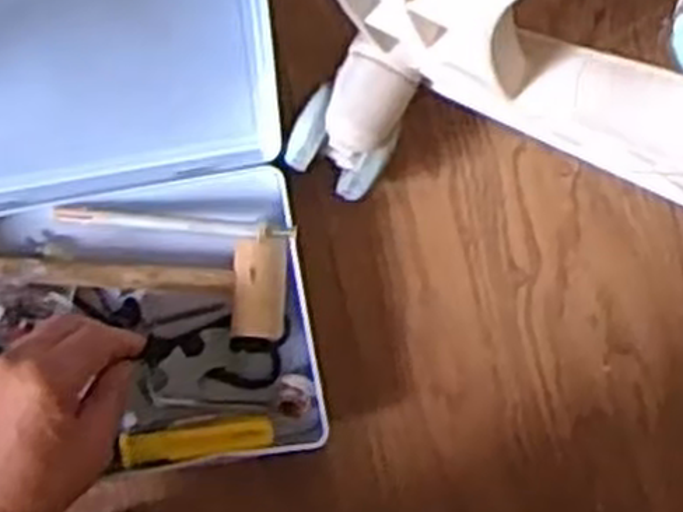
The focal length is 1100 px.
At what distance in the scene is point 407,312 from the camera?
0.624 meters

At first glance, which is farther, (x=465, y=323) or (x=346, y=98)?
(x=465, y=323)

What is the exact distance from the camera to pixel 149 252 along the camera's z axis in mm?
598

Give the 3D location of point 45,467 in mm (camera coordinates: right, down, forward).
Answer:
(-132, 95, 482)

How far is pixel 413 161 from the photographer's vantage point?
61.4 centimetres

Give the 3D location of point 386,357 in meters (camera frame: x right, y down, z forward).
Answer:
(0.026, 0.058, 0.627)

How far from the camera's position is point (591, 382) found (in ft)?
2.094

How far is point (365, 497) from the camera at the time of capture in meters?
0.634

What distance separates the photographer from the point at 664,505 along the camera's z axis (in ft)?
2.126

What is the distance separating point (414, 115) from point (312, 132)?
8.4 cm

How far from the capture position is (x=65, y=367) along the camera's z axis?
0.490m

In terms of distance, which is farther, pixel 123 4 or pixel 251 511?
pixel 251 511

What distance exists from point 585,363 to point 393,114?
0.196m

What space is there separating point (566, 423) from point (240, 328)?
0.202 m

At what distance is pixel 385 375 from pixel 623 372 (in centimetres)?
13.8

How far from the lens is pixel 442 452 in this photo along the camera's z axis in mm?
632

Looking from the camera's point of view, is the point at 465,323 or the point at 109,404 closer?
the point at 109,404

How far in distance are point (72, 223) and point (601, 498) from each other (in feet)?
1.124

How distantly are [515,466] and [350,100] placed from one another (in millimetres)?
240

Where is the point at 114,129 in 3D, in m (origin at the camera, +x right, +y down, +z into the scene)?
(-0.116, -0.064, 0.556)

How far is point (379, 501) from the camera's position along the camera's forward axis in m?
0.633
